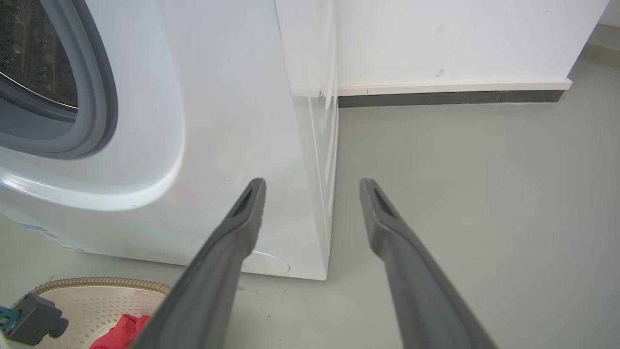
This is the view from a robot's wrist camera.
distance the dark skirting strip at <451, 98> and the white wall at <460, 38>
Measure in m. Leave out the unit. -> 0.183
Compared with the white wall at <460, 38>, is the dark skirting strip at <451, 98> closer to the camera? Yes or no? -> no
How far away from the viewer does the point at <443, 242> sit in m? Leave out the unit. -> 0.469
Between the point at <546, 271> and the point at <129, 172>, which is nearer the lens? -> point at <129, 172>
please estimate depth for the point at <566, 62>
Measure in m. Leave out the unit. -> 0.632
